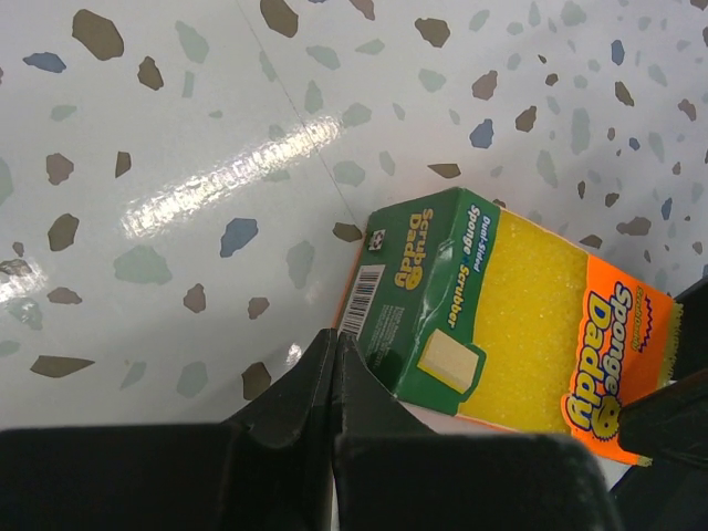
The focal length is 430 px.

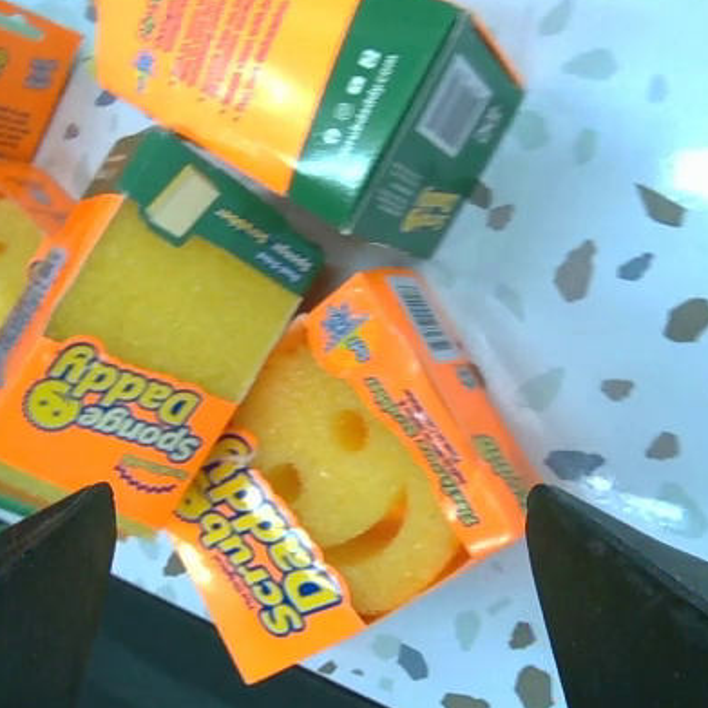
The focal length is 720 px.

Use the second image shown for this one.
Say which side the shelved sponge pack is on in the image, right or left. Left
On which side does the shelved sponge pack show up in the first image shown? Right
